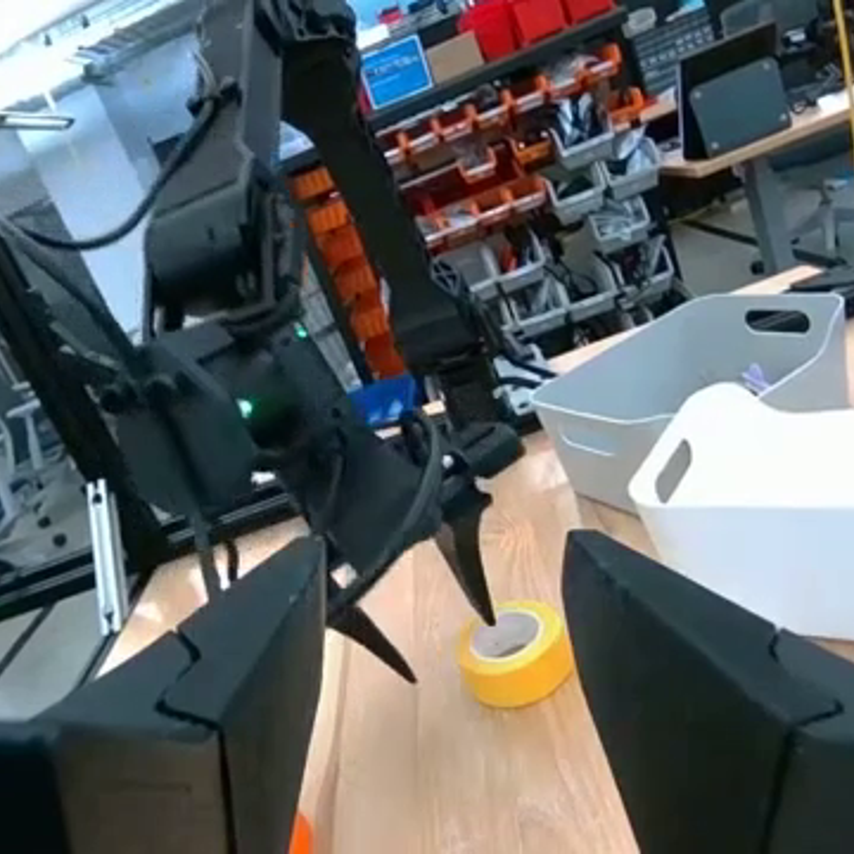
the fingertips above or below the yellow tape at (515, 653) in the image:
Above.
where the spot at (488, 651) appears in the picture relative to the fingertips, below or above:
Below.
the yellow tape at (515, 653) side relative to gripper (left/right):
Right.
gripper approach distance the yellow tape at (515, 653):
0.262 meters.
